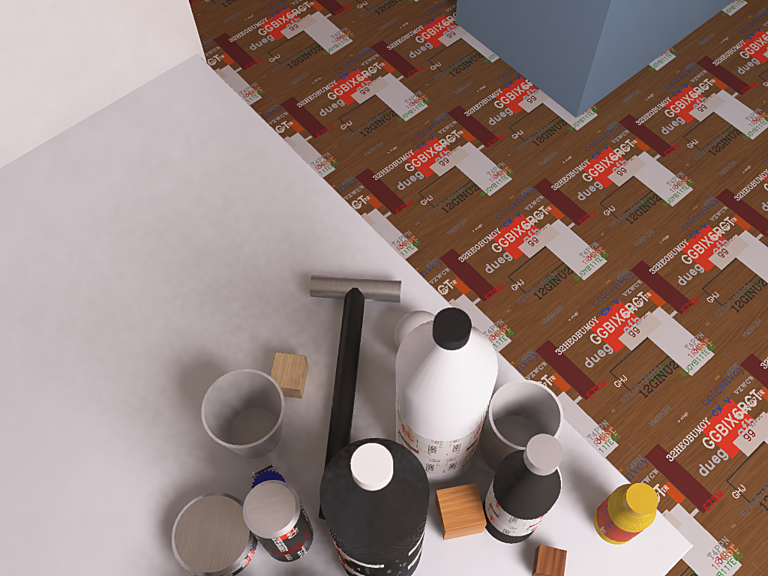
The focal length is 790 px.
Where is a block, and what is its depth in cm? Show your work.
Pixel: (460, 511)
Edges: (455, 487), (465, 535)
Size in pixels = √((465 − 455)² + (535 − 487)²) = 49 px
Real size ≈ 5.0 cm
Distance = focal length × real size / size in pixels = 790 × 5.0 / 49 = 80.6 cm
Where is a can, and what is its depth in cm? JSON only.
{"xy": [213, 536], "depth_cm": 80.5}
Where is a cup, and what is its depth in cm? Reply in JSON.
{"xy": [244, 412], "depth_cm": 90.1}
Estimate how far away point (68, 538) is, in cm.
84.1
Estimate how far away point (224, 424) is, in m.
0.875
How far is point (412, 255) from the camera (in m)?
1.866
